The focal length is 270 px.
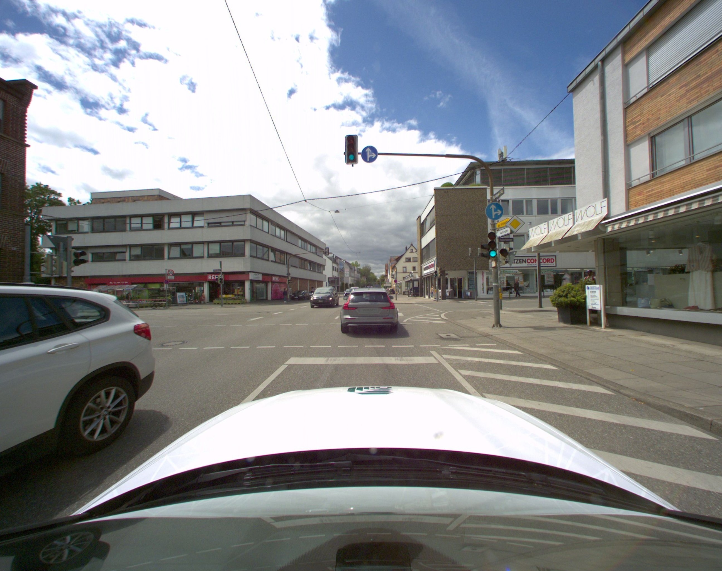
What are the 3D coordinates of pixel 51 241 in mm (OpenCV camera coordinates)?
(-14007, -1851, 12048)

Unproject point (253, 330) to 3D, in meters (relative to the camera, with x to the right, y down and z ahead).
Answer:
(-4.04, 1.65, 9.74)

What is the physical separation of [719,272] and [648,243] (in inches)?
166

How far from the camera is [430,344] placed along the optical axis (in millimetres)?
6934

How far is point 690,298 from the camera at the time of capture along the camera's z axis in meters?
6.21

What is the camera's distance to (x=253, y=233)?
104ft

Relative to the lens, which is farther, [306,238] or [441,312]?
[306,238]

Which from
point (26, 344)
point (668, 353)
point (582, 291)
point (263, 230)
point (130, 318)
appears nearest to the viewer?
point (26, 344)

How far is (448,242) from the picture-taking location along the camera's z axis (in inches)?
1033

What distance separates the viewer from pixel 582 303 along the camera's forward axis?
321 inches

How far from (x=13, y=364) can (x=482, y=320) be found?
1116 centimetres

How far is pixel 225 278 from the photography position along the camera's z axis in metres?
31.3

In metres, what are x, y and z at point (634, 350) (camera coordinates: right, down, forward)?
(5.25, 1.29, 5.28)

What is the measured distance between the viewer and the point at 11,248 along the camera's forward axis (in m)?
10.9

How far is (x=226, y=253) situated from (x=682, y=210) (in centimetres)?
3953

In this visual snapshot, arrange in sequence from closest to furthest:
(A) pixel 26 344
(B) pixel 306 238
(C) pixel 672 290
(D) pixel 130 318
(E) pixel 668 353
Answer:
(A) pixel 26 344
(D) pixel 130 318
(E) pixel 668 353
(C) pixel 672 290
(B) pixel 306 238

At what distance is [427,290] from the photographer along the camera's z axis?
36.7 meters

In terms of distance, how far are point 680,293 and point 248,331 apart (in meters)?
12.3

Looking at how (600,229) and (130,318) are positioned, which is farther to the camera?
(600,229)

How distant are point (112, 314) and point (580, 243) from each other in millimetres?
11596

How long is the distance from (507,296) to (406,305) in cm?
1176

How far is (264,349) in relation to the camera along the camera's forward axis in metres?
6.69

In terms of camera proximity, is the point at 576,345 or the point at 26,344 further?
the point at 576,345
